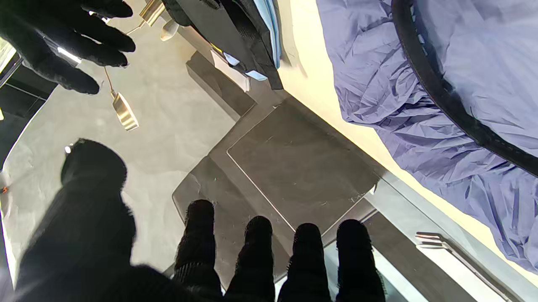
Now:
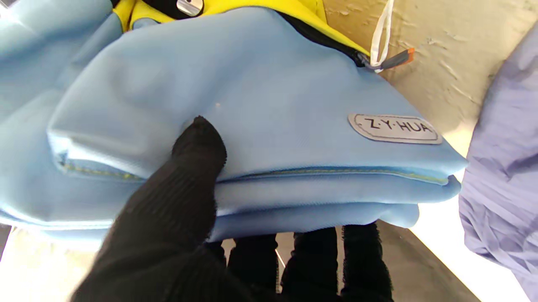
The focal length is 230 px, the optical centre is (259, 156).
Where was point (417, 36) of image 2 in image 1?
out of view
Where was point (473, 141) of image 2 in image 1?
[326, 42]
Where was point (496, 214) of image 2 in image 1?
[349, 89]
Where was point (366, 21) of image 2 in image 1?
out of view
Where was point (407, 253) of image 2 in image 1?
[333, 143]
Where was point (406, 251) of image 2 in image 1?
[333, 142]
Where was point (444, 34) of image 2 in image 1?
out of view
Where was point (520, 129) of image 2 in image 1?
[339, 27]
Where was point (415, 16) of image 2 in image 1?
out of view
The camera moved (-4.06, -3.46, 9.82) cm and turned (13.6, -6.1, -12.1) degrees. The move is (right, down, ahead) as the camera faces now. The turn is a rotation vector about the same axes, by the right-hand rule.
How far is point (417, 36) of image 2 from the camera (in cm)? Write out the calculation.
Same point in image 1: out of view, so can't triangulate
Depth ≈ 19.5 cm
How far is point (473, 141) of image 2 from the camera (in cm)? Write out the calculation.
Same point in image 1: (326, 42)
Lens distortion: small
With the camera's turn undone = (326, 42) rotated by (-13.6, 6.1, 12.1) degrees = (363, 118)
Shift in x = 363 − 473 = -110 px
Pixels from centre = 363 − 259 = 104 px
Depth = (focal length × move right − pixels from centre × move ahead) ÷ shift = (230 × (-4.06) − 104 × 9.82) ÷ (-110) = (-933.8 − 1021.28) ÷ (-110) = -1955.08 ÷ (-110) = 17.8 cm
